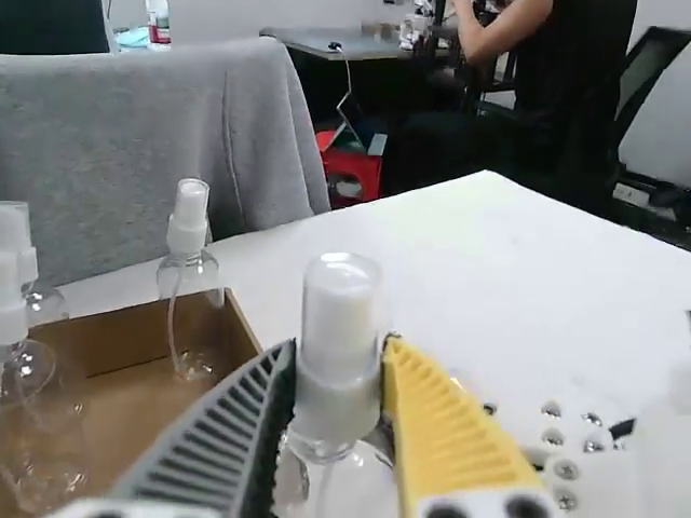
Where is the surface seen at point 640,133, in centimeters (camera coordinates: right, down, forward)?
(154.7, -66.7, 257.9)

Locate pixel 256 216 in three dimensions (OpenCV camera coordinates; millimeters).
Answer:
(-115, -55, 617)

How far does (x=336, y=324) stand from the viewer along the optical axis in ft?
0.38

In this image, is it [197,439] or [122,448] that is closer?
[197,439]

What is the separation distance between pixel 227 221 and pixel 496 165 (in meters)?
1.43

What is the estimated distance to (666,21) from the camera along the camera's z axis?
2.36m

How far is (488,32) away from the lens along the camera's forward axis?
1.46 meters

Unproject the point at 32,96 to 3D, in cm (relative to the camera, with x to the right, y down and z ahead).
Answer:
(-25.8, -13.4, 40.0)

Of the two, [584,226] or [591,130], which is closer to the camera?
[584,226]

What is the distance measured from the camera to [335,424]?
0.12 meters

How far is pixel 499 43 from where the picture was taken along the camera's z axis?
4.795ft

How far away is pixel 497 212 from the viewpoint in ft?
2.30

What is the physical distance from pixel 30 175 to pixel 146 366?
19.6 cm

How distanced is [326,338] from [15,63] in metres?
0.41

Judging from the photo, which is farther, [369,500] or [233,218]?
[233,218]

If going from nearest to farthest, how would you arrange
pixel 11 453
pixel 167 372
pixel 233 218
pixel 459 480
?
pixel 459 480 < pixel 11 453 < pixel 167 372 < pixel 233 218

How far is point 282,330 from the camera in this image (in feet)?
1.53

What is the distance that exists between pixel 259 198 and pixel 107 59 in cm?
23.0

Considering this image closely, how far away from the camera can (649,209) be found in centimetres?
229.2

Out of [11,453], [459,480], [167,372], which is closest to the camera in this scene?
[459,480]

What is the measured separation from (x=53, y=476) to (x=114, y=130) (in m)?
0.30

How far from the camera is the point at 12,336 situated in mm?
243

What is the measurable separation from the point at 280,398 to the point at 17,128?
1.367 ft
